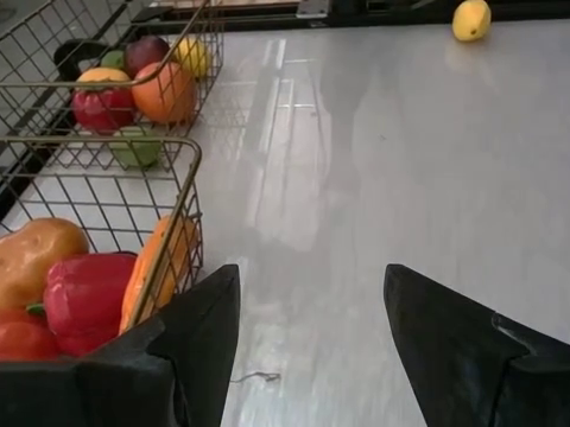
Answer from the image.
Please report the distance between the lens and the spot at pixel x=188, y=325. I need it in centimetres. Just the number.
6.9
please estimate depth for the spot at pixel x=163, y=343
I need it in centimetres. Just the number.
6.3
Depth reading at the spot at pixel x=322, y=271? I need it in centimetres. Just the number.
33.2
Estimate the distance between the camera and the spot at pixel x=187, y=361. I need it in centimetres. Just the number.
6.3
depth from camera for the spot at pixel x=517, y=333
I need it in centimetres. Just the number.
6.6
